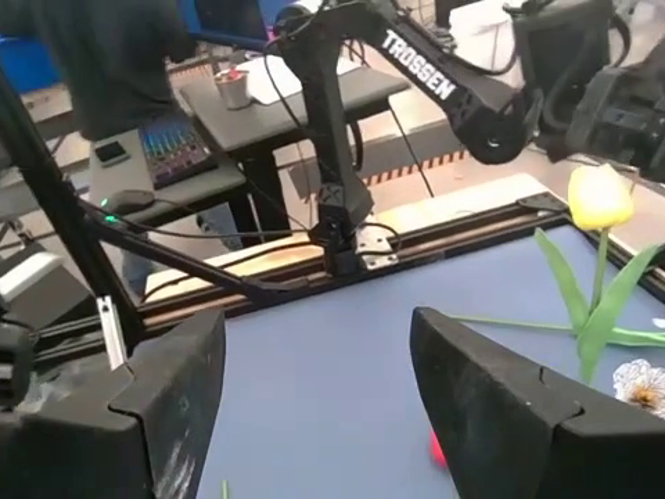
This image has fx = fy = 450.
Measured from the fingertips, the green stem near <603, 233> is 289 mm away.
Measured from the fingertips, the yellow tulip is 272 mm away.
